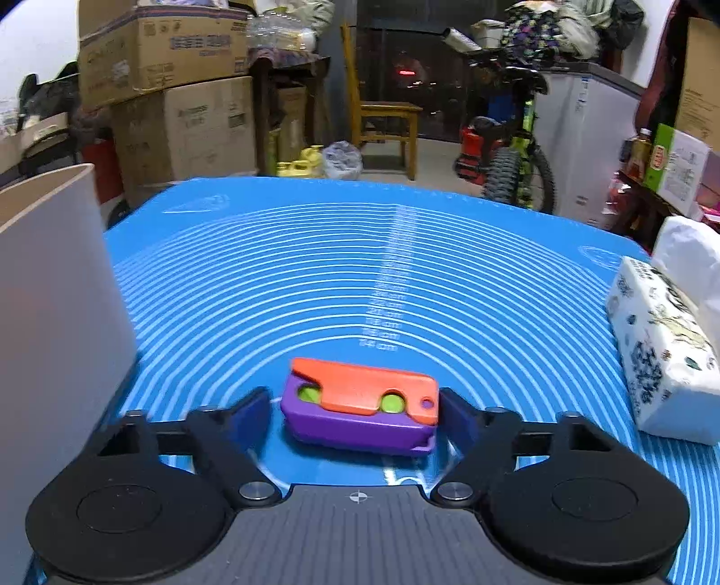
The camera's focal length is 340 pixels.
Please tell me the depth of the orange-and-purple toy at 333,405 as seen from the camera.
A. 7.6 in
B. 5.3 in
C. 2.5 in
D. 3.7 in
B
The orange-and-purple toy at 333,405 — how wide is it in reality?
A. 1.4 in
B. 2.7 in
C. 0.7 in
A
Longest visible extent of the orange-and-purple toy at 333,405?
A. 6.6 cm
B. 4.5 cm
A
